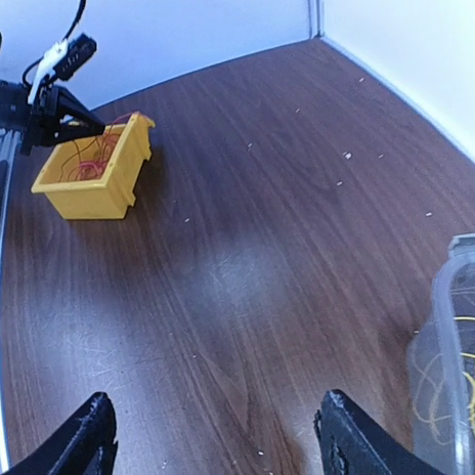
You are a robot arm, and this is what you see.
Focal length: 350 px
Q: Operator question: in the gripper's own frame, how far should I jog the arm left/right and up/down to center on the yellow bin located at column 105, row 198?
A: Left: 0.134 metres and down: 0.047 metres.
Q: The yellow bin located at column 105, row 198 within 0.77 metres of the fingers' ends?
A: Yes.
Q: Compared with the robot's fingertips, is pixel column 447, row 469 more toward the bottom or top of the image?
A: Bottom.
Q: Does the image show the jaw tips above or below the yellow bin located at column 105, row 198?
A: Below.
